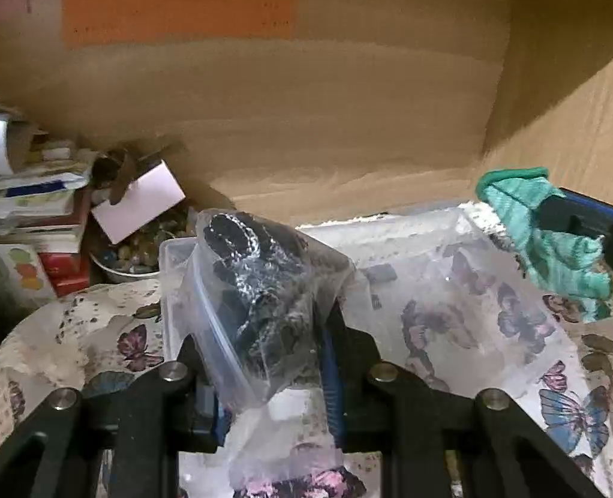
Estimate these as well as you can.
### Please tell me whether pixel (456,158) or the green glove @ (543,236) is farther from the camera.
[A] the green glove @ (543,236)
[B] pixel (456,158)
[B] pixel (456,158)

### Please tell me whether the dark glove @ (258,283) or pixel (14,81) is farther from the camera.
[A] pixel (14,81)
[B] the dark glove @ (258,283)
[A] pixel (14,81)

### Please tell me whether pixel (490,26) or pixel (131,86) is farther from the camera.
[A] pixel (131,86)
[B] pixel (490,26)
[B] pixel (490,26)

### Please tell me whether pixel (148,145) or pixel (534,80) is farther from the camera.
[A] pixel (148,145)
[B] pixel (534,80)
[B] pixel (534,80)

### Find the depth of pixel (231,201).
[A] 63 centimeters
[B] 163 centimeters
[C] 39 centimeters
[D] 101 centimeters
[C] 39 centimeters

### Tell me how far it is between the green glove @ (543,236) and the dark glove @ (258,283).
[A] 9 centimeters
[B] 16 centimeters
[B] 16 centimeters

